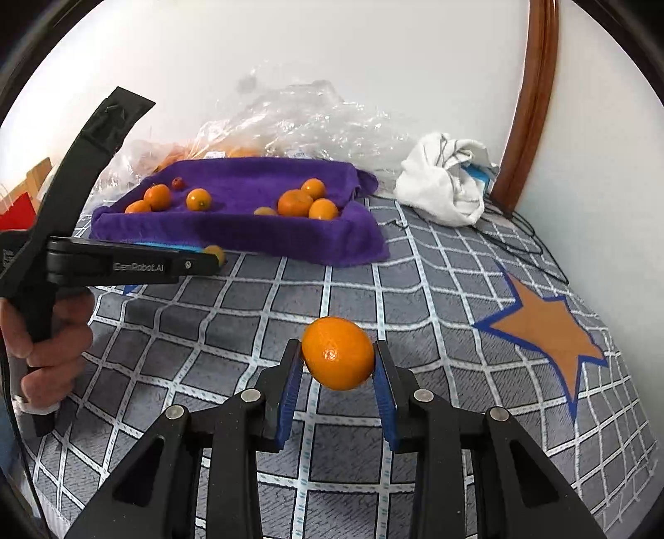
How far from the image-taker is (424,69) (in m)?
0.363

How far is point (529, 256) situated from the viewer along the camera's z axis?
304 millimetres

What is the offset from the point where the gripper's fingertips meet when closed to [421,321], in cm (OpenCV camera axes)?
(6.3, -0.6, 5.7)

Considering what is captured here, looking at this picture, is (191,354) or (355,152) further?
(355,152)

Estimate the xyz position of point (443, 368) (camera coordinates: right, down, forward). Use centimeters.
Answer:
(7.0, 5.7, 15.1)

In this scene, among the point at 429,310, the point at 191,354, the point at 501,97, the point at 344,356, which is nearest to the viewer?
the point at 344,356

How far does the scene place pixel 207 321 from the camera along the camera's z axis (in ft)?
0.574

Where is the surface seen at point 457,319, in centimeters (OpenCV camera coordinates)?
(9.8, 3.1, 19.1)

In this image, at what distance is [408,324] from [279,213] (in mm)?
185

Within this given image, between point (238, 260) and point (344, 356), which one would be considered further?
point (238, 260)

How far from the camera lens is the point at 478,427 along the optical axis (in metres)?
0.063

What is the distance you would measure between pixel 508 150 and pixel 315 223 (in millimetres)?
539

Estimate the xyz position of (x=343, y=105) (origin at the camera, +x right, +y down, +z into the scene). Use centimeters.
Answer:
(1.3, -33.4, 40.6)

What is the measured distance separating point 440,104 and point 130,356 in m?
0.631

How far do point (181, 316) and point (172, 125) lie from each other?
551 mm

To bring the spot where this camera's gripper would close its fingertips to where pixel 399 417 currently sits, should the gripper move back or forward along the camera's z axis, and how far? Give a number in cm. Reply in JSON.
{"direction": "back", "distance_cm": 5.8}

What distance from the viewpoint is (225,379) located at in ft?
0.465

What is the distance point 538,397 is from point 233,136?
609mm

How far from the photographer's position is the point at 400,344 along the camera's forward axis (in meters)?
0.174

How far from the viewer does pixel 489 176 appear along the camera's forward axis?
1.285 ft

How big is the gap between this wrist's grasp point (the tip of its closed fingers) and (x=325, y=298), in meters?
0.079

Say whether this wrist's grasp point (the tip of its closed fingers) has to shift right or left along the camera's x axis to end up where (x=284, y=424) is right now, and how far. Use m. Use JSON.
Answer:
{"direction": "left", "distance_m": 0.018}

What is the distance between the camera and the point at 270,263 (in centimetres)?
23.4

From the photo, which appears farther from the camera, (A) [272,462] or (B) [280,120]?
(B) [280,120]

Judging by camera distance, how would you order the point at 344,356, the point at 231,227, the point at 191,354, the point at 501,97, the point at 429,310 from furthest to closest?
the point at 501,97, the point at 231,227, the point at 429,310, the point at 191,354, the point at 344,356

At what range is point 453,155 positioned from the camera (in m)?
0.323

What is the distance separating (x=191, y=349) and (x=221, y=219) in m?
0.130
